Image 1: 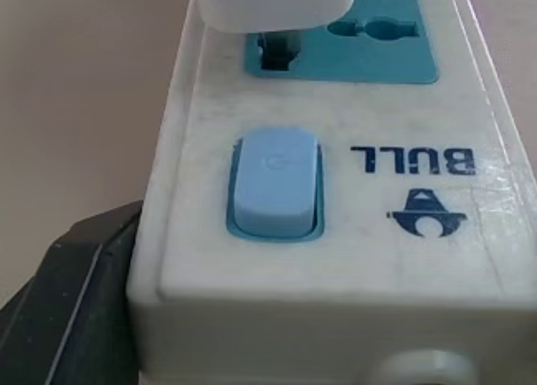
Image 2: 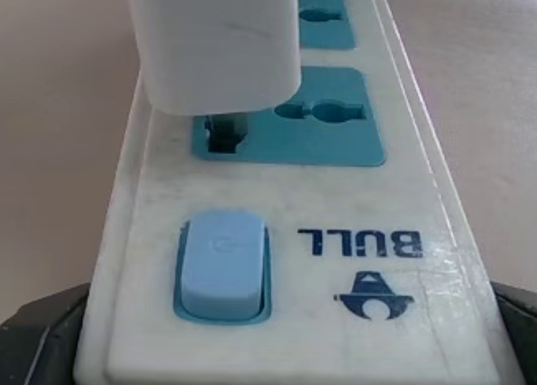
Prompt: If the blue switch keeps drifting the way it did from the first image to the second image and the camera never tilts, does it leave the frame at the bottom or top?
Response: bottom

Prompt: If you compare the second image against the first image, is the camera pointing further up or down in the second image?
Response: up

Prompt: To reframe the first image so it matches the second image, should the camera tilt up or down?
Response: up

